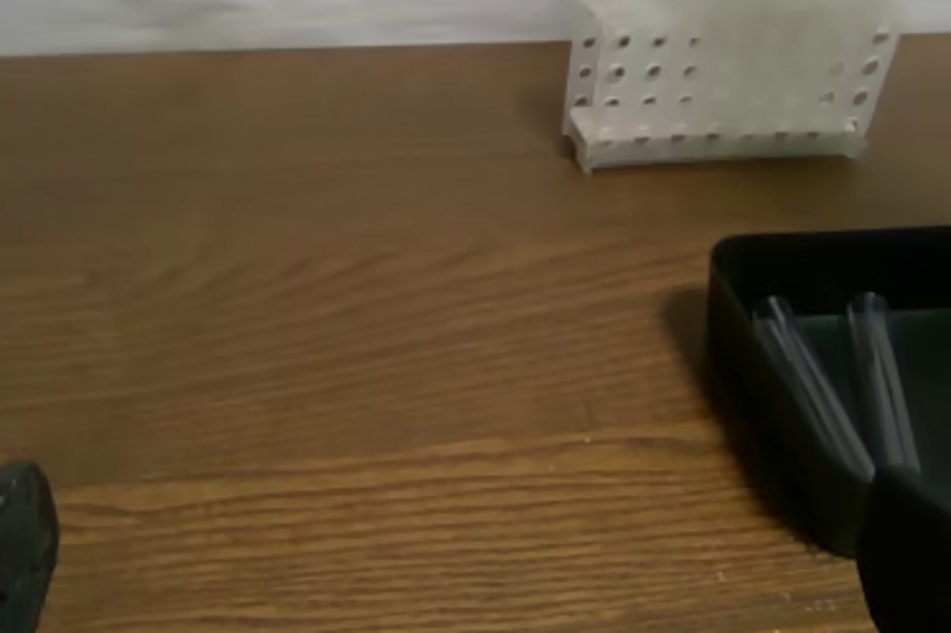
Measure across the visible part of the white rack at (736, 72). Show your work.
Actual size ≈ 18.9 cm
Edge pixels: (569, 65), (897, 46)
Size in pixels = √((897 − 569)² + (65 − 46)²) = 329 px
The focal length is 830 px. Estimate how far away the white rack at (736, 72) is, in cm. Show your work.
Distance from the camera = focal length × actual size / size in pixels = 830 × 18.9 / 329 = 47.7 cm
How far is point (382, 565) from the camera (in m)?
0.265
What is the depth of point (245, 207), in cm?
43.5
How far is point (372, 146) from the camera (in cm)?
49.6
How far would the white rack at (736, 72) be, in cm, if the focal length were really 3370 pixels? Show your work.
Distance from the camera = focal length × actual size / size in pixels = 3370 × 18.9 / 329 = 193.6 cm
